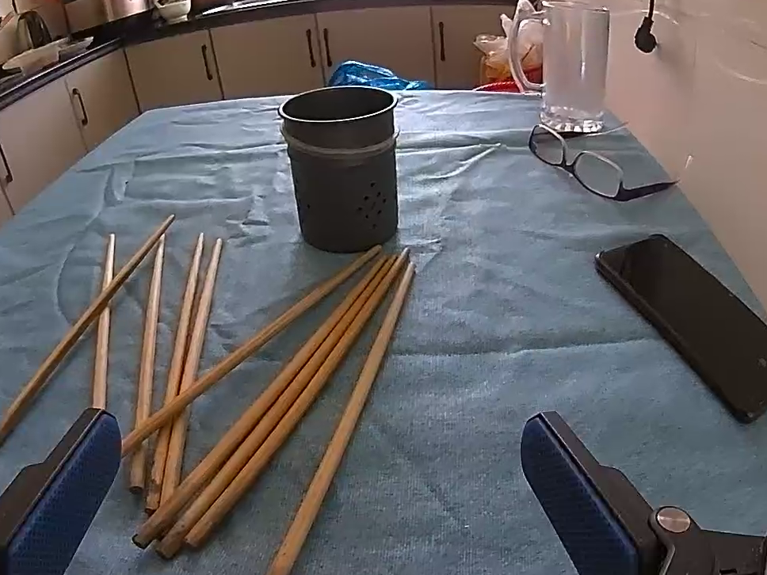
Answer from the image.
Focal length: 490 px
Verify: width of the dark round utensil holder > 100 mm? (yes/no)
no
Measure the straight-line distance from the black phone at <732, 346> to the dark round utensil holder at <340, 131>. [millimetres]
280
